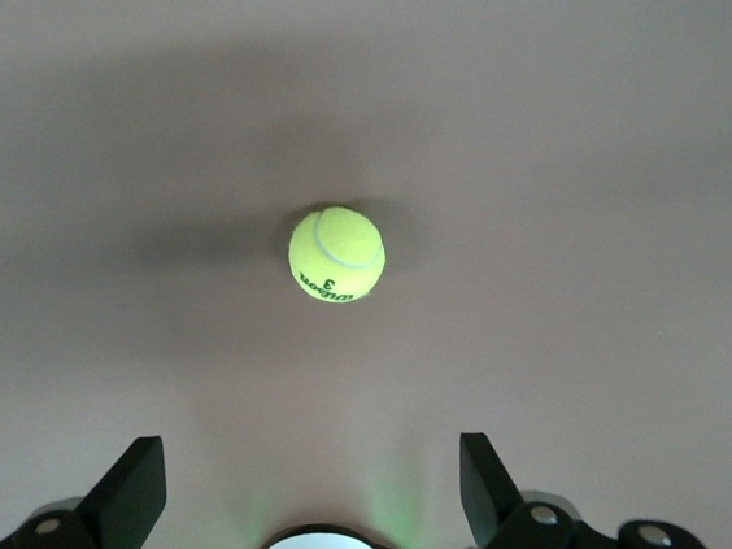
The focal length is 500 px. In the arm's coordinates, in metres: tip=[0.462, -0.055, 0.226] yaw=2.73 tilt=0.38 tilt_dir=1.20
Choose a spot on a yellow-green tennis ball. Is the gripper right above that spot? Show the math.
Yellow-green tennis ball: pixel (335, 252)
Where the gripper would land: (321, 218)
Offset right in the image: about 0.009 m
Offset up in the image: about -0.015 m
Image right, in the arm's axes = (cos(yaw), sin(yaw)) = (cos(2.73), sin(2.73)) = (-0.916, 0.400)
Image up, in the arm's axes = (-sin(yaw), cos(yaw)) = (-0.400, -0.916)
Move = offset right * image right + offset up * image up = 0.009 * (-0.916, 0.400) + (-0.015) * (-0.400, -0.916) = (-0.002, 0.017) m
Target = tip + move = (0.462, -0.055) + (-0.002, 0.017) = (0.460, -0.038) m
Distance to move = sqrt((-0.002)^2 + 0.017^2) = 0.017 m
Lined up (within 0.02 m)? 0.017 < 0.02, so yes
